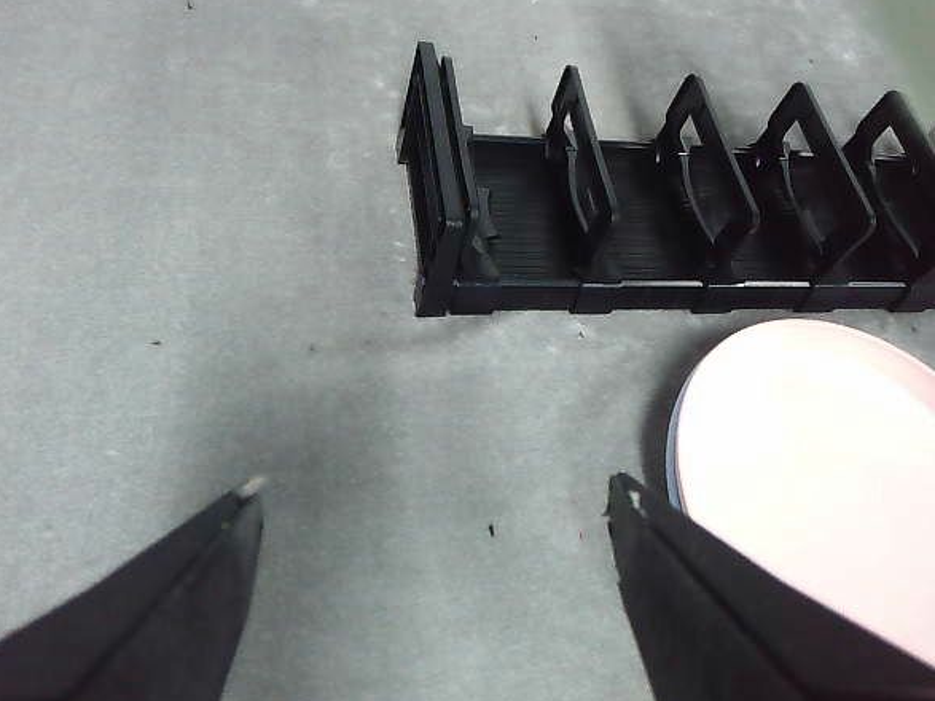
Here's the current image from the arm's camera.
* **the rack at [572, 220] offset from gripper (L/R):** right: 76 mm
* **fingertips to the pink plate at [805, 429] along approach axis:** 237 mm
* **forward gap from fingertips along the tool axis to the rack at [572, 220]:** 303 mm
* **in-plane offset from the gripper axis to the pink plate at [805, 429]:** right: 194 mm, then down: 116 mm
